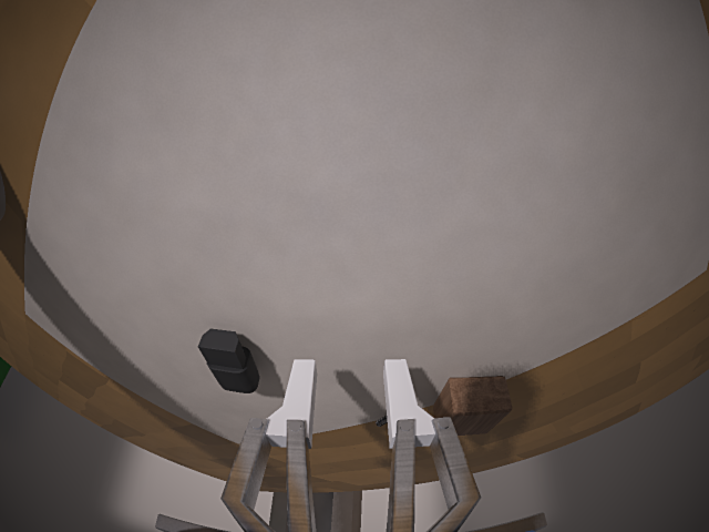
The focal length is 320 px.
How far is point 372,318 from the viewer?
14.5 centimetres

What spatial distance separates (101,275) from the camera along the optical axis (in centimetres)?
13.7

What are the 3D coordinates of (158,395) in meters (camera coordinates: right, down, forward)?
(-0.185, 0.122, 0.243)

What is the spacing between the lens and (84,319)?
170 mm

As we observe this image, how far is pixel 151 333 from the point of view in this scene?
0.556 feet

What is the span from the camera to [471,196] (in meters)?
0.101

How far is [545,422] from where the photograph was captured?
0.258 m

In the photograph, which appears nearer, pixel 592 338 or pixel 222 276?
pixel 222 276

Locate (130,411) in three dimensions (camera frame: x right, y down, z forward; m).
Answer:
(-0.296, 0.192, 0.314)

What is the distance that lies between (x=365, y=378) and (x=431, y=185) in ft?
0.422

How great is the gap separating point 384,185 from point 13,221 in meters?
0.223

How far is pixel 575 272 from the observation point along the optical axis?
0.396ft

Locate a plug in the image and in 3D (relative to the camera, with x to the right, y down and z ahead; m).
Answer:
(229,361), at (-0.065, 0.050, 0.152)

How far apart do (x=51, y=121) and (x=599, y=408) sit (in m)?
0.479

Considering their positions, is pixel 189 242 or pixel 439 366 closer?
pixel 189 242

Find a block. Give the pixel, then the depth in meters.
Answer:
[473, 403], 0.166 meters

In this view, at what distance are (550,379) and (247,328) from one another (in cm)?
20.8

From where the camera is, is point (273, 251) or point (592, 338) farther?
point (592, 338)

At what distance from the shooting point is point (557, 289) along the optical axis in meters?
0.128
